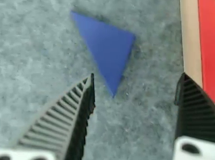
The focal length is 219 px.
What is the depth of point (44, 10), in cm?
15.5
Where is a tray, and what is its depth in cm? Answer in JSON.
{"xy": [186, 33], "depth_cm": 16.1}
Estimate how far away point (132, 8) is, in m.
0.16
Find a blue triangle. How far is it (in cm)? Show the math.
Location: (105, 45)
Endpoints: (92, 54), (132, 33)
Apparent size = √((132 − 92)² + (54 − 33)²) = 45 px
Real size ≈ 3.2 cm
Depth = focal length × real size / apparent size = 219 × 3.2 / 45 = 15.6 cm
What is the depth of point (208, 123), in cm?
8.8
